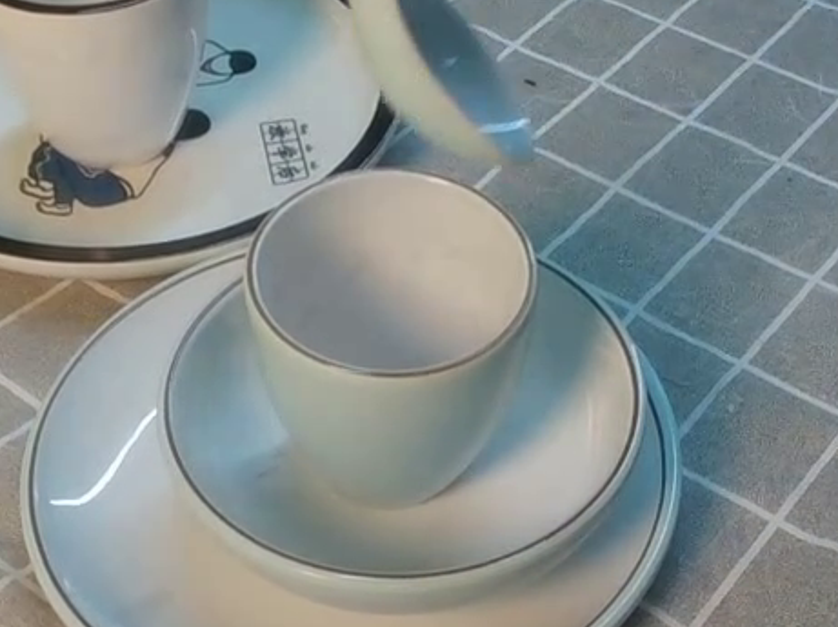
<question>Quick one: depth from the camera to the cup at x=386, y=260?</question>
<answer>17.1 inches</answer>
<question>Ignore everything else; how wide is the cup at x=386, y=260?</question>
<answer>2.7 inches</answer>
